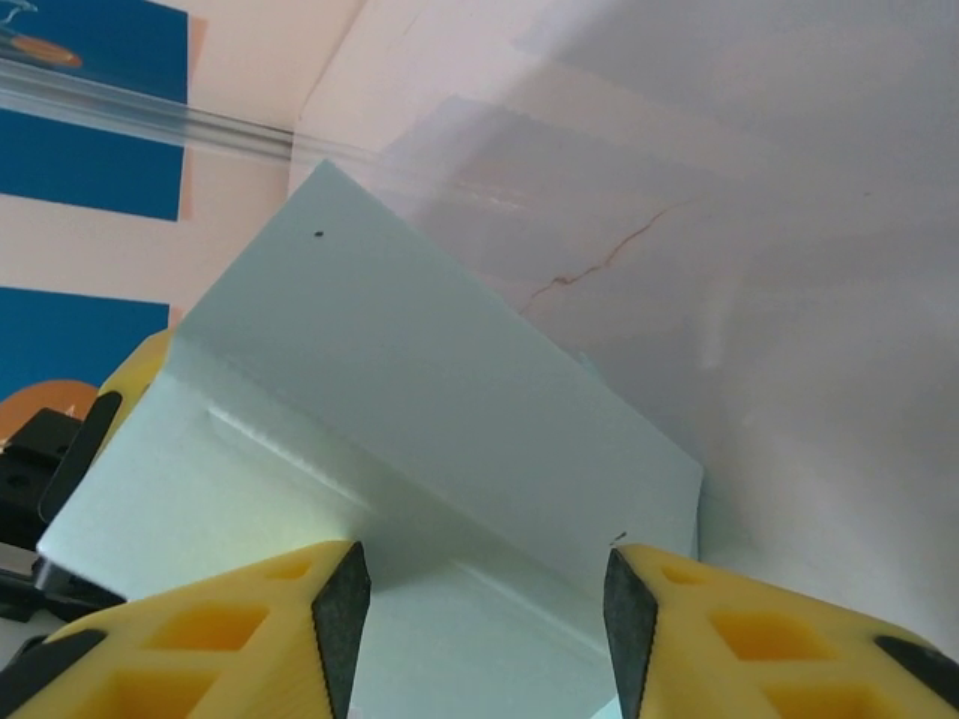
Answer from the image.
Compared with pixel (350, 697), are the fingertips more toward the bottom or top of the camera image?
Top

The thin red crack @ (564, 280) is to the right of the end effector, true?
Yep

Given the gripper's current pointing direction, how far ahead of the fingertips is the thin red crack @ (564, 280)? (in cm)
About 10.6 centimetres

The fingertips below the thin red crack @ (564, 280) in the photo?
Yep

